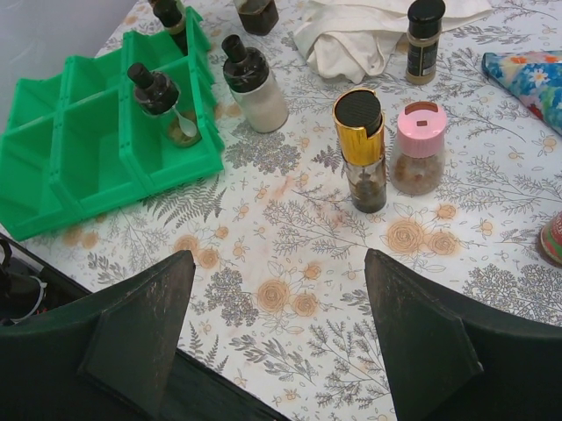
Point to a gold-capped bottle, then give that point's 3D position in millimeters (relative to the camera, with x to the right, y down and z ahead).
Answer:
(362,148), at (71, -58, 304)

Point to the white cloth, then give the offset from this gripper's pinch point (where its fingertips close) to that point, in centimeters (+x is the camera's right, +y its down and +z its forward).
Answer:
(351, 39), offset (10.0, -26.4, 33.2)

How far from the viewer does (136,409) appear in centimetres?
9.2

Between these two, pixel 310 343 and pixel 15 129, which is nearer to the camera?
pixel 310 343

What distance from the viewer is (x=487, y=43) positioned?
477 mm

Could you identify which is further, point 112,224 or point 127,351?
point 112,224

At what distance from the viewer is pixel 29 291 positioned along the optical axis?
485 mm

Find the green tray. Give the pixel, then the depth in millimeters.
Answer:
(79, 148), 558 millimeters

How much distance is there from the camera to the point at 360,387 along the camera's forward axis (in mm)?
354

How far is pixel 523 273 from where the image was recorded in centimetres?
35.4

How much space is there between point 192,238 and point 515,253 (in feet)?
1.287

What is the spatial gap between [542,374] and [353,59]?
0.506 metres

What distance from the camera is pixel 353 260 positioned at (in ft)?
1.342

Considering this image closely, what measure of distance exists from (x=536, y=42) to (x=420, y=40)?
0.576ft

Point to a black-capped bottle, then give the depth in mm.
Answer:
(423,39), 416 mm

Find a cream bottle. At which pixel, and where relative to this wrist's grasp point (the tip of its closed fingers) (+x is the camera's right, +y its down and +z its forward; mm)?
(255, 84), offset (-32, -185, 290)

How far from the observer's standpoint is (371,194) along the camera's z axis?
0.385 m

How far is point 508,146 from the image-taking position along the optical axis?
0.411m

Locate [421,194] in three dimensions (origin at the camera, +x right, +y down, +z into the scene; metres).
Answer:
(0.169, -0.024, 0.416)

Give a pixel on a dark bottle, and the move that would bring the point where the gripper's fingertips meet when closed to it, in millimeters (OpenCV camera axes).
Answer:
(163, 101), offset (-156, -171, 311)

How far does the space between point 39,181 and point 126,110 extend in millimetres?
240

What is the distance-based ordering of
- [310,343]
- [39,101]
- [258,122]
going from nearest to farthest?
[310,343] < [258,122] < [39,101]

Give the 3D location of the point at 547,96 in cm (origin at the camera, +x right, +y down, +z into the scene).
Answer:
(30.6, -13.6, 39.3)
